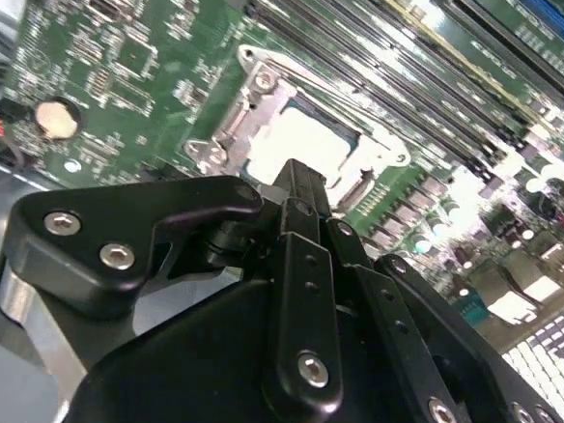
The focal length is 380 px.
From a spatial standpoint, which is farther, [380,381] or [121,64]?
[121,64]

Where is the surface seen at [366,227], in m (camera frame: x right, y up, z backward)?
(0.050, -0.009, -0.230)

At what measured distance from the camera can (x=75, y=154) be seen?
20.7cm

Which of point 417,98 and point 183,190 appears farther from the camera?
point 417,98

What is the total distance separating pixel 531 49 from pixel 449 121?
0.145 ft

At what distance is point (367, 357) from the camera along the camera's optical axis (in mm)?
84

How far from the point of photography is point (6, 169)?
204mm

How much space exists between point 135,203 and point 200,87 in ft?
0.38

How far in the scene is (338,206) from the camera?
0.717 feet

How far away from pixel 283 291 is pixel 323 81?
13.0 centimetres

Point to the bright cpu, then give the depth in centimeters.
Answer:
(298,140), 19.3 centimeters

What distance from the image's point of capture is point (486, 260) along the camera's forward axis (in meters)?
0.24

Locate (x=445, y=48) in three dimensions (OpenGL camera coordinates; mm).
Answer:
(76, 75, -175)

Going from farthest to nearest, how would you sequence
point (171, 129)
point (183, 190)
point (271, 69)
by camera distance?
point (171, 129), point (271, 69), point (183, 190)

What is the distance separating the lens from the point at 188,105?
0.19 metres

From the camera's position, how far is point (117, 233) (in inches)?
3.03

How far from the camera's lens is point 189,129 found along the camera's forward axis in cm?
19.9

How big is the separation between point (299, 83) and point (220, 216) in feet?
0.34
